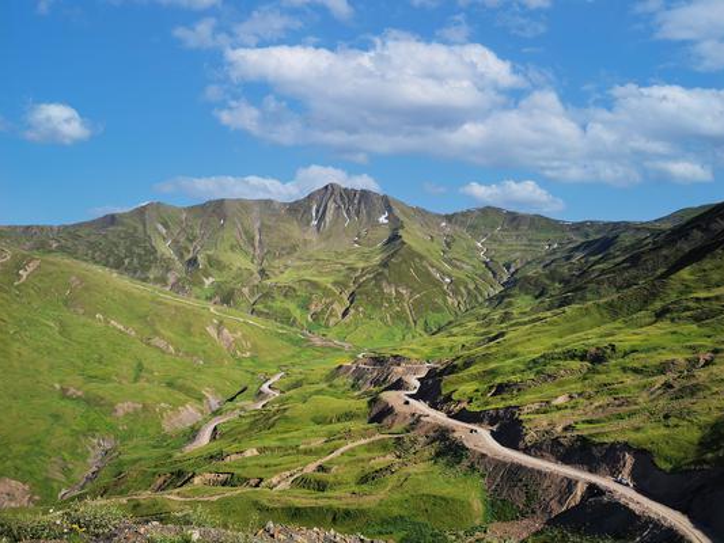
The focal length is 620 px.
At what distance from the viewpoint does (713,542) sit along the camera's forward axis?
2756 inches

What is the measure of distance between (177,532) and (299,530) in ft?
63.1

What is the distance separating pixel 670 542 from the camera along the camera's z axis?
235ft

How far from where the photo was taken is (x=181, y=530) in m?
43.6

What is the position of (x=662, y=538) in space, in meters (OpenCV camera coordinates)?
(35.32, 31.39, 73.37)

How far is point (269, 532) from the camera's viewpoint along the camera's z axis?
49.1 meters

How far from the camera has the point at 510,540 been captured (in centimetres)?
7460

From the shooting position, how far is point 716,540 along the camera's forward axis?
70376 millimetres

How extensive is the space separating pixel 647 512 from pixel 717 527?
8.37 metres

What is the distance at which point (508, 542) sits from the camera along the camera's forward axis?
7341 cm

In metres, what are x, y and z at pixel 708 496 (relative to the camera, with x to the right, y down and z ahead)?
(43.68, 28.32, 78.63)

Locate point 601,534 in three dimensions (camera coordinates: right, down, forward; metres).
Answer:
(30.67, 33.70, 79.99)

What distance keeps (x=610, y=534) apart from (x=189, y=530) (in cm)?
5892

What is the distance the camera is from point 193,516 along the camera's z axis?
5446cm

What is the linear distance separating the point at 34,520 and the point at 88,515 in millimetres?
3455

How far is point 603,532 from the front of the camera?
7999cm
